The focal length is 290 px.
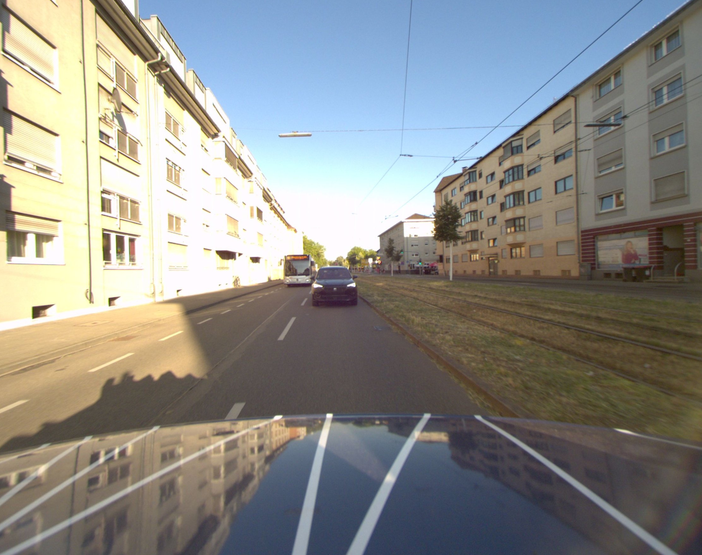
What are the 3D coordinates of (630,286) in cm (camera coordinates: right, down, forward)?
(1678, 51, 1889)

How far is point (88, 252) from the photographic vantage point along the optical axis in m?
9.37

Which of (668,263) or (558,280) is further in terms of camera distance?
(558,280)

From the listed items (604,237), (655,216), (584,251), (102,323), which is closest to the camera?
(102,323)

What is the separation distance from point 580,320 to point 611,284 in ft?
54.7

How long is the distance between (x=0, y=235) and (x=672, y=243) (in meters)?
31.8

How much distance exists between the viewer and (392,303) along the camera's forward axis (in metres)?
11.7

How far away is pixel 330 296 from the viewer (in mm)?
12032

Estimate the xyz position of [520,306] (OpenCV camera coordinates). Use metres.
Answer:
(6.09, 1.05, 11.02)

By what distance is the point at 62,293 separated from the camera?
834cm

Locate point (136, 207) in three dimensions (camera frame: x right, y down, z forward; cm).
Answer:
(-948, -307, 1190)

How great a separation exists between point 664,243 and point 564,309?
53.1 ft

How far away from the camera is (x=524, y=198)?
31.8 m

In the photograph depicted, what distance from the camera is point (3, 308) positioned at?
6.70m

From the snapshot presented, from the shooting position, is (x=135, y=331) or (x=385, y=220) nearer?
(x=135, y=331)

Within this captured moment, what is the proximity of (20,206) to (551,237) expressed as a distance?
34704mm

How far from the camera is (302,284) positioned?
29933 millimetres

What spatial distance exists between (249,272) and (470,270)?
32007 millimetres

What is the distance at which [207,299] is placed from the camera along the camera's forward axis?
49.7 ft

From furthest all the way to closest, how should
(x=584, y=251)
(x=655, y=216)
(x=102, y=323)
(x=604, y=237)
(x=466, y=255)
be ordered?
(x=466, y=255)
(x=584, y=251)
(x=604, y=237)
(x=655, y=216)
(x=102, y=323)

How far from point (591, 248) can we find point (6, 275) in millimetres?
32713

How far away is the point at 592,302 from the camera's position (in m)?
11.5

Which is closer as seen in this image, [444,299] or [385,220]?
[444,299]
